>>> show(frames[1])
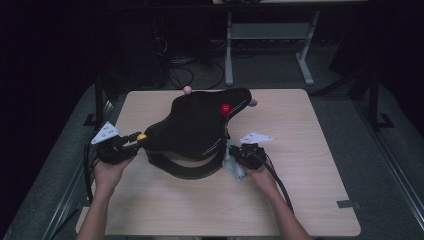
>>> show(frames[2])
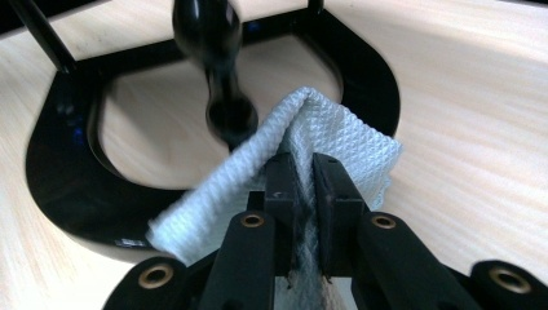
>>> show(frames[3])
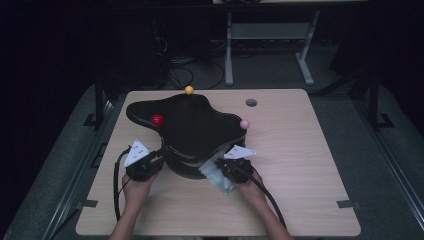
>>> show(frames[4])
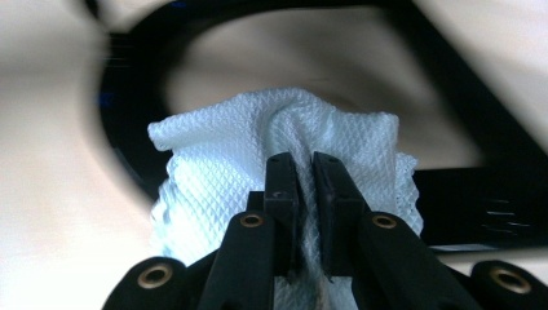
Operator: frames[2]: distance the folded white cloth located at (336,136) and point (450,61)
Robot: The distance is about 18.9 cm.
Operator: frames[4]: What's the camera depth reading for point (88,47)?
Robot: It's roughly 23.1 cm from the lens.
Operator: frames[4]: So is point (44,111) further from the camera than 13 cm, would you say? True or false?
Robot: true
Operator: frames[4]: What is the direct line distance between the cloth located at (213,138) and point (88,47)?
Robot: Close to 20.9 cm.
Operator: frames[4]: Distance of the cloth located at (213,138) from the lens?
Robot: Somewhere near 9.3 cm.
